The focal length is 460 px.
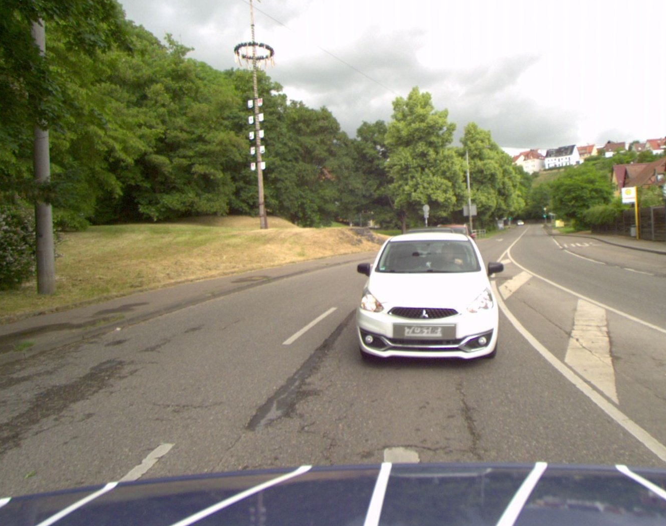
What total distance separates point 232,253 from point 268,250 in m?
2.28

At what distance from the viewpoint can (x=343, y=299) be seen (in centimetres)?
1115

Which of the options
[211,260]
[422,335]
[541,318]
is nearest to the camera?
[422,335]

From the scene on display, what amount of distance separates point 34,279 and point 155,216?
2893cm

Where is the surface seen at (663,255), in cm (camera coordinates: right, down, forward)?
(1397, -26, 1778)

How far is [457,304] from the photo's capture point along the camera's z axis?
4.92m

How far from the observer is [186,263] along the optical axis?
1737 centimetres

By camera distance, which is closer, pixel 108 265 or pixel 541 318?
pixel 541 318

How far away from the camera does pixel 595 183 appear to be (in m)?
45.1

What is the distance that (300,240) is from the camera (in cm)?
2655

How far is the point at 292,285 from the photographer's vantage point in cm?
1433

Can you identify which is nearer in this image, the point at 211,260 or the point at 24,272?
the point at 24,272

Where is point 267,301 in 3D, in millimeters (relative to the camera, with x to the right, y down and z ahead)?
(-1498, 908, 11344)

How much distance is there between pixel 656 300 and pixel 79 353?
34.6 feet

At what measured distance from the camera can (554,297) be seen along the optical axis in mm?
9897

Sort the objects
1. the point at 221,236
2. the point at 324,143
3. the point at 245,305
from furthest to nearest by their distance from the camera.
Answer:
the point at 324,143 → the point at 221,236 → the point at 245,305

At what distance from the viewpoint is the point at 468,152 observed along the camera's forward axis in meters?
50.9

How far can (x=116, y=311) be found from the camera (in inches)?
409

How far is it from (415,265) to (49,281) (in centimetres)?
847

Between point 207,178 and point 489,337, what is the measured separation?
45.3 meters

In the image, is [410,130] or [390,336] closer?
[390,336]

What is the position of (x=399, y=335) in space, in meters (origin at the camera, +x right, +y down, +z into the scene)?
(0.72, 0.75, 4.77)

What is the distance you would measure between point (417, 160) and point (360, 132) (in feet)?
78.5
